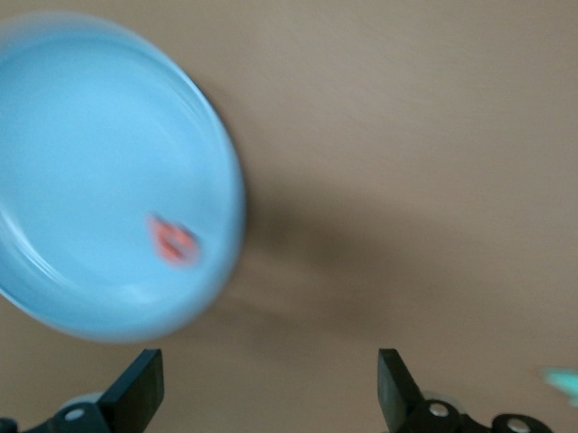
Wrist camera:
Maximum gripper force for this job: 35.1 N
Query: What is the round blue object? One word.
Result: Plate
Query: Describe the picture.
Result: A blurry view over a brown surface shows a round blue dish with a small reddish object in it, two black gripper fingers at the bottom, and a bit of something teal at the right edge.
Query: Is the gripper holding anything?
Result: No, the gripper's jaws are open with nothing between them.
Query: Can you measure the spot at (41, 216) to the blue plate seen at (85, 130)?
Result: about 7.1 cm
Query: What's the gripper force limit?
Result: 35.1 N
